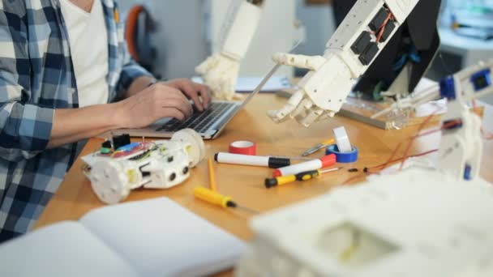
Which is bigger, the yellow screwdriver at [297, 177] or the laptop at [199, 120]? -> The laptop
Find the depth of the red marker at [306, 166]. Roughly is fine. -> 1.2 meters
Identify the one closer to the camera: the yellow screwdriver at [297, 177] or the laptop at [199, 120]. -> The yellow screwdriver
